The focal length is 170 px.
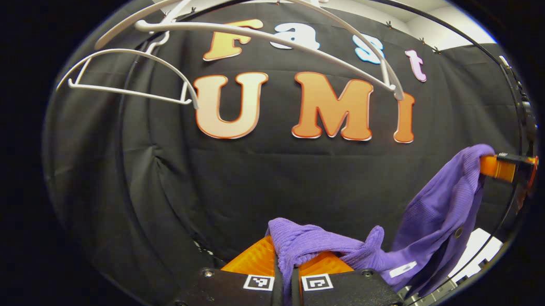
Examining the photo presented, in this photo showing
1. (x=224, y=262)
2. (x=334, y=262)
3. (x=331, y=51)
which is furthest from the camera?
(x=224, y=262)

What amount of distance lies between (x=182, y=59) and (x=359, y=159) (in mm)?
1014

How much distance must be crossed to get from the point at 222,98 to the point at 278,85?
24.2 centimetres

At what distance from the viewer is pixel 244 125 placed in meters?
0.655

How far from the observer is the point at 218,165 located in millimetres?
706

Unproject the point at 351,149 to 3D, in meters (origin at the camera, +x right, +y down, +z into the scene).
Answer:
(0.335, -0.017, 0.646)

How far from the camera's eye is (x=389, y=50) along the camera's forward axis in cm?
55.9

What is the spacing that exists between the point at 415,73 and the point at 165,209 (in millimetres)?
1480

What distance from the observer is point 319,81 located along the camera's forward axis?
1.962 feet

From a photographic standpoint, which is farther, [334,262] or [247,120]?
[247,120]

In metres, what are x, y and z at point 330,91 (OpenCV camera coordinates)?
(0.232, -0.287, 0.606)

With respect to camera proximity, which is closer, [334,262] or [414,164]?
[334,262]

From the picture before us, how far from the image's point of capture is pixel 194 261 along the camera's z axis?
659 millimetres

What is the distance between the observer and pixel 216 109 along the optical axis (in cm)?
64.8

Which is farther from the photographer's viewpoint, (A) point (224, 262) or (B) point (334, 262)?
(A) point (224, 262)

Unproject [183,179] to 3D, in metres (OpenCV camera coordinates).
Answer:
(-0.444, 0.147, 0.728)

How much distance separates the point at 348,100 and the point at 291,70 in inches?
10.82

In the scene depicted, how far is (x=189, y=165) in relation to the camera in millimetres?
735

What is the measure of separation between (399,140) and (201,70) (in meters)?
0.999

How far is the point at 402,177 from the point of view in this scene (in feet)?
2.096

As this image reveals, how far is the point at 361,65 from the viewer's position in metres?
0.592

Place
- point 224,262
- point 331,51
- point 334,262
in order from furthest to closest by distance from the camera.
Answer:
1. point 224,262
2. point 331,51
3. point 334,262

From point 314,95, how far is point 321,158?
29.5cm
